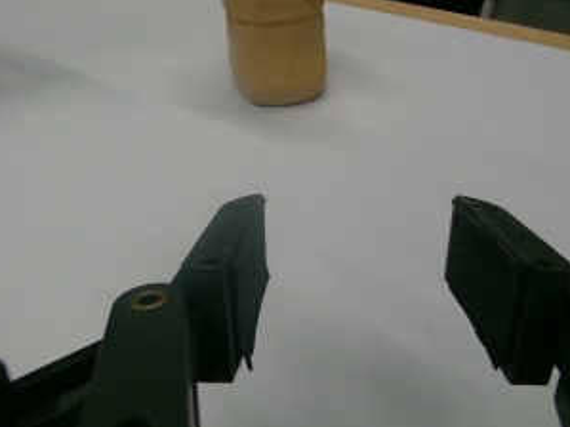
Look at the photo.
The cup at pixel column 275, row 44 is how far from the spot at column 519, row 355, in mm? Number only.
244
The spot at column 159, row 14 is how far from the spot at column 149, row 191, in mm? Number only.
276
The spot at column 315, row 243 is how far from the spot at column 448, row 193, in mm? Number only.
85
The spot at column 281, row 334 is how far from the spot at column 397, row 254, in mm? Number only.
70
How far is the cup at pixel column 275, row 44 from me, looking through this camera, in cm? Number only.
27.1
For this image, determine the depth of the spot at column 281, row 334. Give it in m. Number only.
0.178
